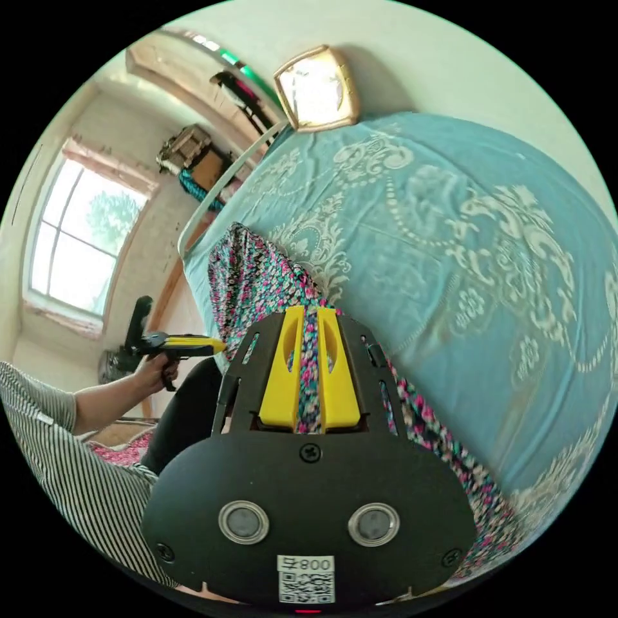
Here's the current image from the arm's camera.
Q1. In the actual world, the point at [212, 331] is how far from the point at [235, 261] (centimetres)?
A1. approx 20.6 centimetres

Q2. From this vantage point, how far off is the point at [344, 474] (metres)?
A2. It's about 0.039 metres away.

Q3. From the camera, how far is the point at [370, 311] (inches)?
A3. 10.2 inches or so.

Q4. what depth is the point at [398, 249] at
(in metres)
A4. I'd estimate 0.259 metres.

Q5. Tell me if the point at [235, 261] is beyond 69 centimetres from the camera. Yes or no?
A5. no

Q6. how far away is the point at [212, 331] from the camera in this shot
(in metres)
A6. Estimated at 0.452 metres.

